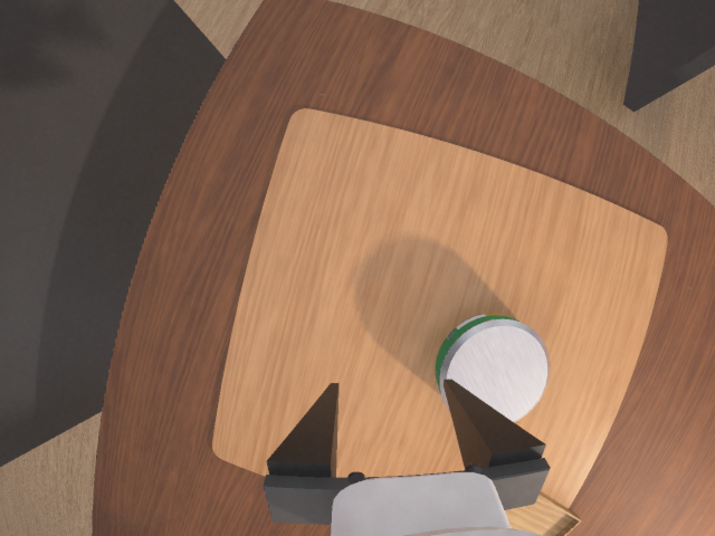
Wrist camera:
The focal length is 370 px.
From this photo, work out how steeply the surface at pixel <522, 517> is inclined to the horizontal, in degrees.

0

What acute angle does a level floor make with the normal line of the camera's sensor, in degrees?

85

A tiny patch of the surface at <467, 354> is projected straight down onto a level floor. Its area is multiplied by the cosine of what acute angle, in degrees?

0

